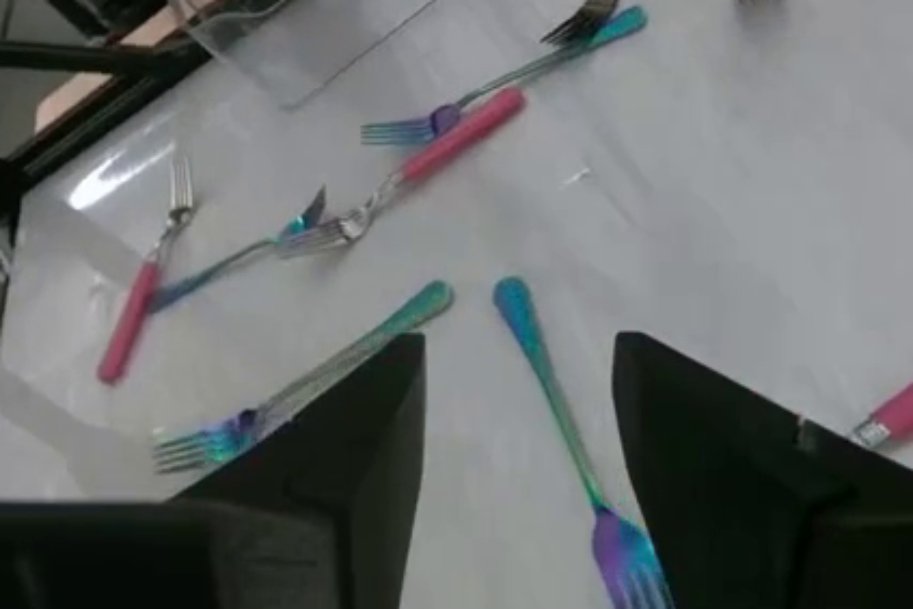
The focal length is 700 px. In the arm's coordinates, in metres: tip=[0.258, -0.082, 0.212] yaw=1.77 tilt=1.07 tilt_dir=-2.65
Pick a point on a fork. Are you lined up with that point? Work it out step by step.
Fork: at (622, 547)
Spot straight below the gripper: (746, 594)
Offset right in the image ≈ -0.044 m
Offset up in the image ≈ 0.021 m
Image right, in the arm's axes = (cos(yaw), sin(yaw)) = (cos(1.77), sin(1.77)) = (-0.198, 0.980)
Image up, in the arm's axes = (-sin(yaw), cos(yaw)) = (-0.980, -0.198)
Move = offset right × image right + offset up × image up = -0.044 × (-0.198, 0.980) + 0.021 × (-0.980, -0.198) = (-0.012, -0.047) m
Goal = tip + move = (0.258, -0.082) + (-0.012, -0.047) = (0.246, -0.129) m
Distance to move = √((-0.012)² + (-0.047)²) = 0.049 m
Lined up (within 0.02 m)? 0.049 ≥ 0.02, so no
